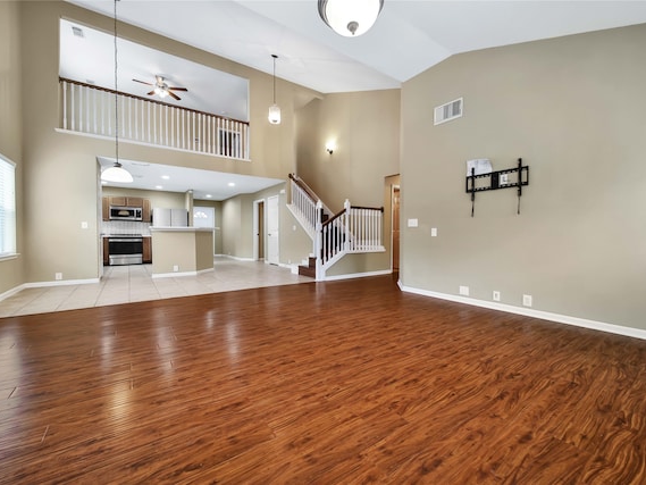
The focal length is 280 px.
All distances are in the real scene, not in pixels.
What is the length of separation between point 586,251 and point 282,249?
660 centimetres

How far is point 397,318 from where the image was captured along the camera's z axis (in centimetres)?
332

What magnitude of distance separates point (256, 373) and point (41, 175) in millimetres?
5781

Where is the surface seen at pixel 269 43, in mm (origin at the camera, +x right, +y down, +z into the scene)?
(-1096, -4139, 5805)

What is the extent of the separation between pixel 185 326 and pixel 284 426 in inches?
81.4

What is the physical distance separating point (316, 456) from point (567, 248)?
3.43 m

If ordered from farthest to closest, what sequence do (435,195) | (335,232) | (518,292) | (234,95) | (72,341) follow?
(234,95) > (335,232) > (435,195) > (518,292) > (72,341)

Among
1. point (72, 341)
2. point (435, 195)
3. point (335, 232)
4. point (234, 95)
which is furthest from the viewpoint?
point (234, 95)

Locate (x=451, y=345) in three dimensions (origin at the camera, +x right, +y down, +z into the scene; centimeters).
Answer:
(117, 94, 248)

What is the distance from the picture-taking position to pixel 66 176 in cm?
524

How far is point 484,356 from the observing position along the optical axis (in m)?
2.26

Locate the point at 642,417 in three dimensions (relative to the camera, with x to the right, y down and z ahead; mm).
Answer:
(1778, 972, 1482)

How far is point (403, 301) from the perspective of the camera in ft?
13.6

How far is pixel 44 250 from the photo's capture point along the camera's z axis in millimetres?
5121

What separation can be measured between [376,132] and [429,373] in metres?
6.57

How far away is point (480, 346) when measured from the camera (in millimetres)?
2446

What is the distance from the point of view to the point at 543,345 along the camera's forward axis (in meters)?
2.45

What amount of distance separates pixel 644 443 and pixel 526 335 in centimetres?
149

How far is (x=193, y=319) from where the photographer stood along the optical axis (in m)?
3.30

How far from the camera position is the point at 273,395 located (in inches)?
68.3

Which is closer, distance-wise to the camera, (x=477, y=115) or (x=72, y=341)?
(x=72, y=341)

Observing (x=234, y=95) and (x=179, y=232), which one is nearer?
(x=179, y=232)

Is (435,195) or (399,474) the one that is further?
(435,195)
